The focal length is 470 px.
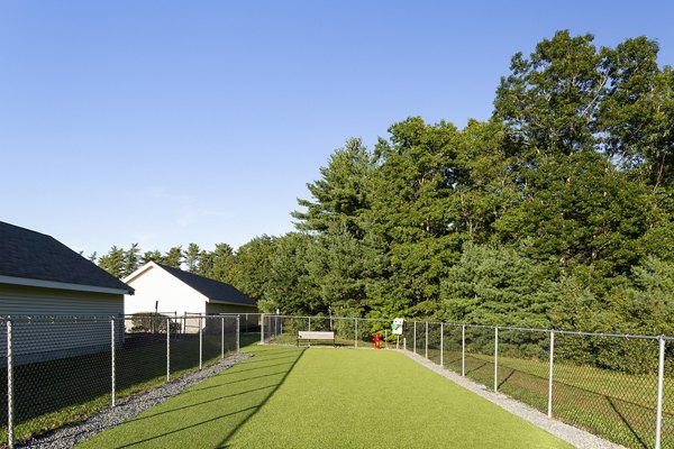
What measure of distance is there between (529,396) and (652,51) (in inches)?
1080

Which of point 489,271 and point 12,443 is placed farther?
point 489,271

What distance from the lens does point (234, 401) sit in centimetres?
946

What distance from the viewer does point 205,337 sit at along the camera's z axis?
19609 mm

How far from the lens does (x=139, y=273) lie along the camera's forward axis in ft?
113

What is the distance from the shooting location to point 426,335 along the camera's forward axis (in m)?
18.8

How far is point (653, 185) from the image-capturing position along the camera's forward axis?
28797 millimetres

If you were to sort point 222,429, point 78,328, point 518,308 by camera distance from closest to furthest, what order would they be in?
1. point 222,429
2. point 78,328
3. point 518,308

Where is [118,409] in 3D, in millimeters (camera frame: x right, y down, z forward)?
(-3979, 3366, 8523)

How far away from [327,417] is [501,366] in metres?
9.80

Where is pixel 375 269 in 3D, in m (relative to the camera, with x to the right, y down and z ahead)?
(2.54, 2.99, 30.72)

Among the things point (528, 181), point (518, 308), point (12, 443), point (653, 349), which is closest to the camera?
point (12, 443)

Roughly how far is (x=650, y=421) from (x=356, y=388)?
19.7 feet

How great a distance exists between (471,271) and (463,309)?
2206 mm

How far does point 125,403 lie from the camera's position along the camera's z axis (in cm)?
906

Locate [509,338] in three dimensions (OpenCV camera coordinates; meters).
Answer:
(7.66, 5.07, 20.80)

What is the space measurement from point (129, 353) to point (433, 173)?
23.3m

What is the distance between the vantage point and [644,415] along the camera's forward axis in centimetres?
873

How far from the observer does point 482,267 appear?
25.2 m

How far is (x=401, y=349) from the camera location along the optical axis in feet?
78.7

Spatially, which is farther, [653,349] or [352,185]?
[352,185]

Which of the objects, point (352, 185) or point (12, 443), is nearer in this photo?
point (12, 443)

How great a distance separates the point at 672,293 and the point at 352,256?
17.7m
